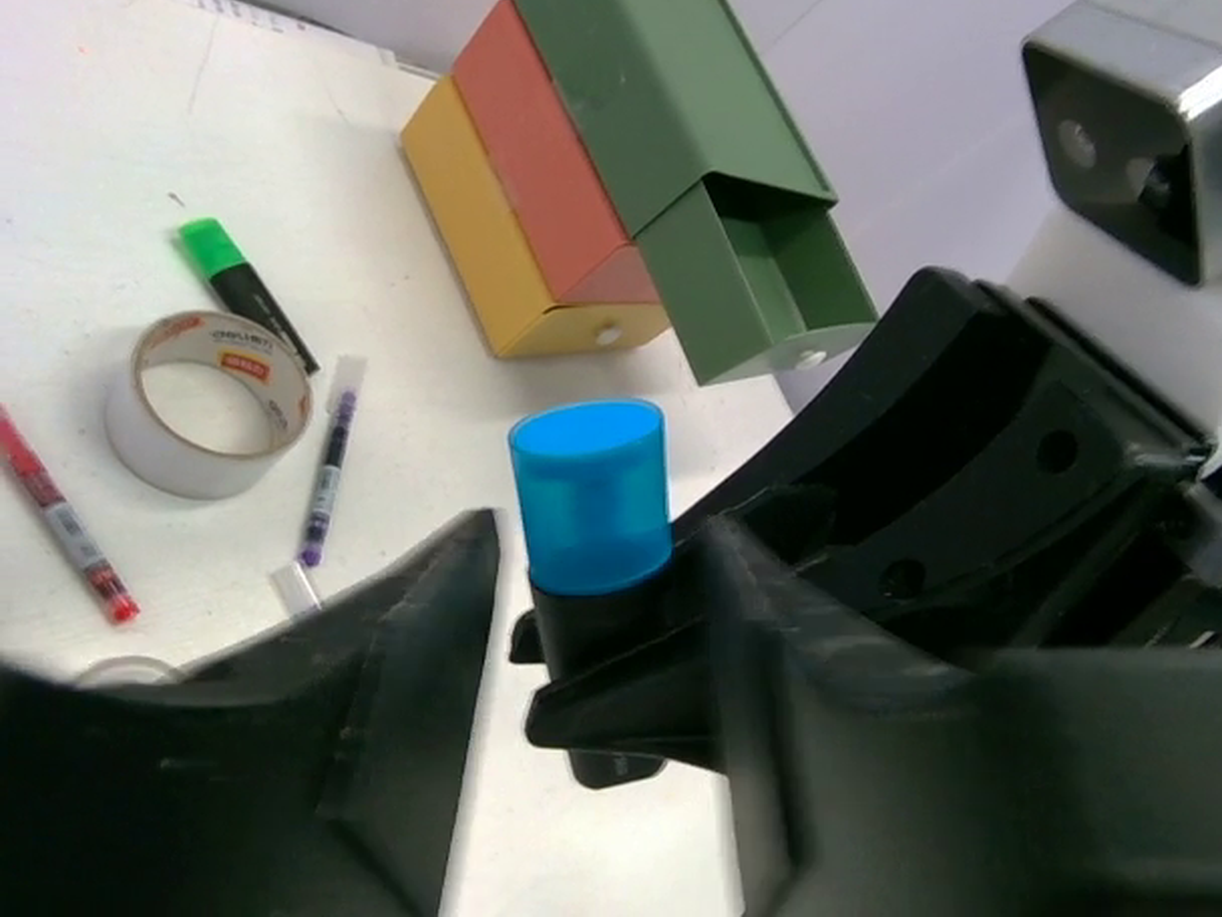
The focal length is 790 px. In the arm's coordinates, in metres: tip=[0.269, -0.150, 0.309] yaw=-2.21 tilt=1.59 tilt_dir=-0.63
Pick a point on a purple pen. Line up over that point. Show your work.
Purple pen: pixel (350, 373)
Spot straight below the gripper: (599, 530)
Error right in the picture ~ 0.022 m, after correcting for the viewing angle (in raw pixels, the point is left of the landing spot)
Error up in the picture ~ 0.263 m
Picture right, in the arm's axes = (cos(yaw), sin(yaw)) = (cos(-2.21), sin(-2.21)) = (-0.597, -0.803)
Picture up, in the arm's axes = (-sin(yaw), cos(yaw)) = (0.803, -0.597)
Move = error right * picture right + error up * picture up = 0.022 * (-0.597, -0.803) + 0.263 * (0.803, -0.597) = (0.198, -0.175) m
New position = tip + move = (0.269, -0.150) + (0.198, -0.175) = (0.467, -0.325) m
Length of the move = sqrt(0.198**2 + (-0.175)**2) = 0.264 m
Lined up before the move (within 0.02 m)? 0.264 >= 0.02, so no
